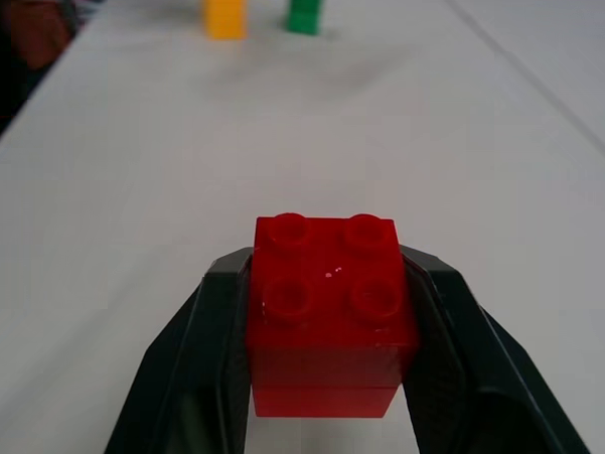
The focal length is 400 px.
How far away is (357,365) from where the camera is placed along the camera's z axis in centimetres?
7.6

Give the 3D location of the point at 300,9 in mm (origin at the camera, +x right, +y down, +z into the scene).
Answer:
(-2, -188, 341)

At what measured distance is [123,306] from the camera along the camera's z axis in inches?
5.76

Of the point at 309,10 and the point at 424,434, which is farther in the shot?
the point at 309,10

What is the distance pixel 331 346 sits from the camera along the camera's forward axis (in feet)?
0.232

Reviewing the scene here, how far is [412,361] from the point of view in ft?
0.246

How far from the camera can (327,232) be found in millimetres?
87

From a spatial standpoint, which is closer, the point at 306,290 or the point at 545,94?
the point at 306,290

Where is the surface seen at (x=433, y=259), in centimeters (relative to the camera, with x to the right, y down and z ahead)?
(2.7, 0.7, 8.3)

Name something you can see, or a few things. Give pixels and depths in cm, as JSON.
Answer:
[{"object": "green cube", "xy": [303, 8], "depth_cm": 34.1}, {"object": "red cube", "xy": [325, 308], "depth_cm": 7.5}, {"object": "orange-yellow cube", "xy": [225, 10], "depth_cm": 31.0}]

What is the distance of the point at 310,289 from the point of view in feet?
0.239

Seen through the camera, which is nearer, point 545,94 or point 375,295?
point 375,295

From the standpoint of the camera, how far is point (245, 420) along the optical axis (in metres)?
0.075

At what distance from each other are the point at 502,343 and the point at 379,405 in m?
0.039

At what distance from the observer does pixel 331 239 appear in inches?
3.36

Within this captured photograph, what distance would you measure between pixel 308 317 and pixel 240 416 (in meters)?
0.020
